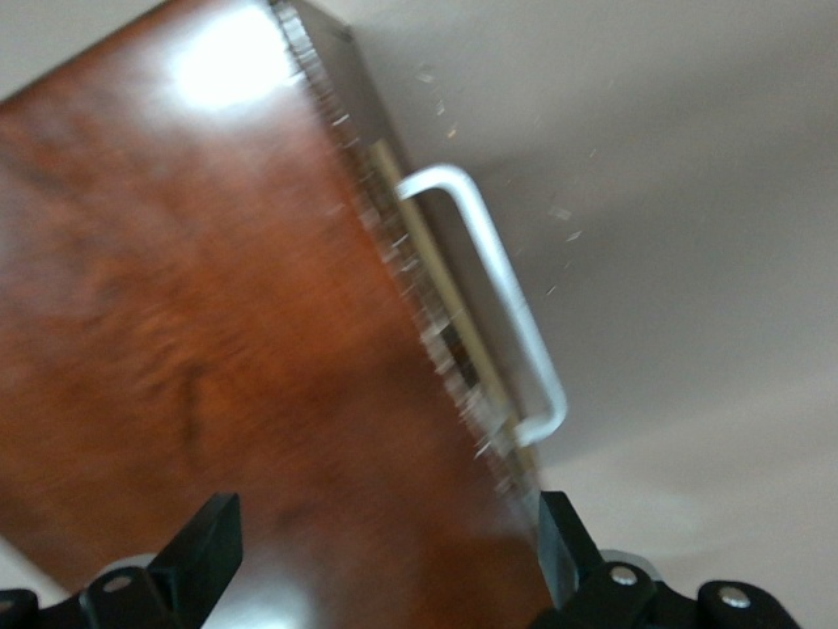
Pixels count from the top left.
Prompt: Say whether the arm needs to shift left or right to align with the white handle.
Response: right

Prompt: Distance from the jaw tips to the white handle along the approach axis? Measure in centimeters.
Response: 9.2

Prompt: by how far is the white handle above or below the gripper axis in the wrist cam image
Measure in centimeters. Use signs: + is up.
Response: 12.4

